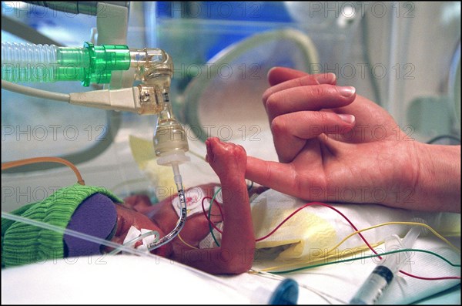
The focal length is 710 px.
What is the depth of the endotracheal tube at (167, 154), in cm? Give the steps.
Opposite edges: (165, 88), (124, 246)
True size ~ 9.6 cm
Apparent size = sqrt((165 - 124)**2 + (246 - 88)**2) = 163 px
Distance from the camera = focal length * true size / apparent size = 710 * 9.6 / 163 = 41.8 cm
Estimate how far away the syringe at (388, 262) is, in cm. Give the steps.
Opposite edges: (418, 227), (358, 304)
True size ~ 5.1 cm
Apparent size = sqrt((418 - 358)**2 + (304 - 227)**2) = 98 px
Distance from the camera = focal length * true size / apparent size = 710 * 5.1 / 98 = 36.9 cm
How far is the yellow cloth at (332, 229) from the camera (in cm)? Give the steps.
Opposite edges: (252, 208), (460, 234)
True size ~ 12.9 cm
Apparent size = sqrt((460 - 252)**2 + (234 - 208)**2) = 210 px
Distance from the camera = focal length * true size / apparent size = 710 * 12.9 / 210 = 43.6 cm
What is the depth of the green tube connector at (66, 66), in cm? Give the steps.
Opposite edges: (1, 63), (130, 63)
True size ~ 7.4 cm
Apparent size = 130 - 1 = 129 px
Distance from the camera = focal length * true size / apparent size = 710 * 7.4 / 129 = 40.7 cm
